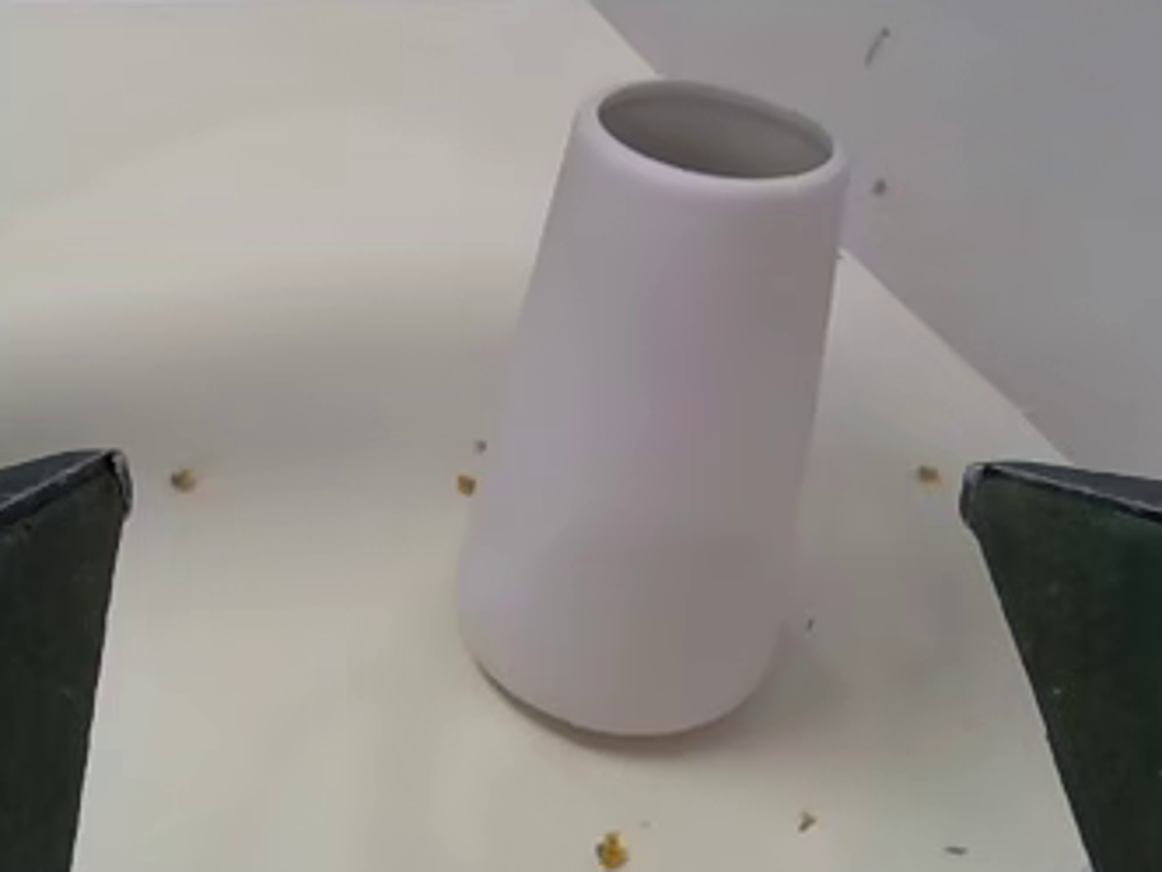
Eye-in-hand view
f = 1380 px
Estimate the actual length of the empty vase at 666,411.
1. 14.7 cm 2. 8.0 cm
1
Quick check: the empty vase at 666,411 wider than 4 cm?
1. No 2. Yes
2
